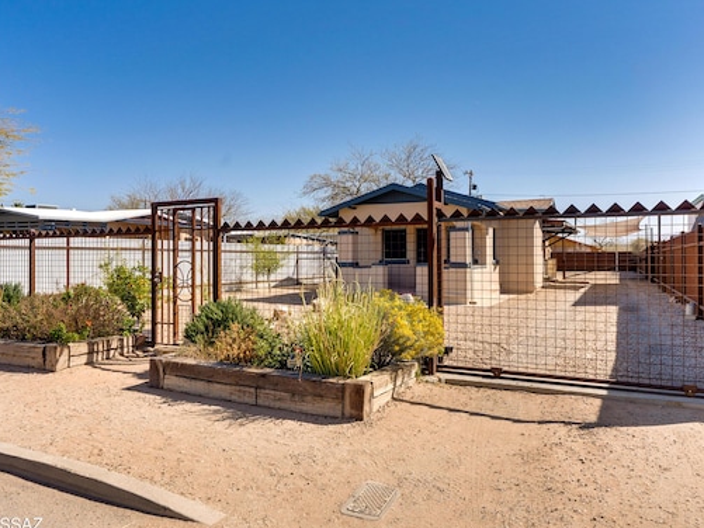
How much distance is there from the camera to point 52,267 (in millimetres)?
15021

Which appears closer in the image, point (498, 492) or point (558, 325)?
point (498, 492)

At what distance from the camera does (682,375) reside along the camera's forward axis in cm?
631

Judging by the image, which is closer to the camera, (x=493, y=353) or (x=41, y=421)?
(x=41, y=421)

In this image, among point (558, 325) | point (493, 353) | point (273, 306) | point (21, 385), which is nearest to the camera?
point (21, 385)

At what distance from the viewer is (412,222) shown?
20.1 feet

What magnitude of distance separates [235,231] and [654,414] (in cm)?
566

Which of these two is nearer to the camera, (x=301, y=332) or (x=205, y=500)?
(x=205, y=500)

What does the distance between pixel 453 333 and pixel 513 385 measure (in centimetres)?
437

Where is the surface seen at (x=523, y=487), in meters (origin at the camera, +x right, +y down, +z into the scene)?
(1.15, 1.50, 3.41)

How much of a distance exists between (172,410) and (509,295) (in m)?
14.7

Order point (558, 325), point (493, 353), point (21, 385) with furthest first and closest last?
1. point (558, 325)
2. point (493, 353)
3. point (21, 385)

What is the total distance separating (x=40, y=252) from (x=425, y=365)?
12.7 meters

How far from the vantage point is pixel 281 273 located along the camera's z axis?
2467 centimetres

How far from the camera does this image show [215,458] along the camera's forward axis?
399 cm

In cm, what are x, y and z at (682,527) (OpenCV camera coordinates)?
(188, 150, 287)

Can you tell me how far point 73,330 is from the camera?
24.4 ft

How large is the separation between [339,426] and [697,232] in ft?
30.4

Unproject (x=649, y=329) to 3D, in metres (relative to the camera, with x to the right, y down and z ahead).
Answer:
(5.93, 1.30, 9.99)

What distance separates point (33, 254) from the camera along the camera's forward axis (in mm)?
9066

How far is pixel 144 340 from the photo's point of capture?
8.27 m

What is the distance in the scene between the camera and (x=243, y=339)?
5830 mm

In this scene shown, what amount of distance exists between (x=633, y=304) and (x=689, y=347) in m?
7.11
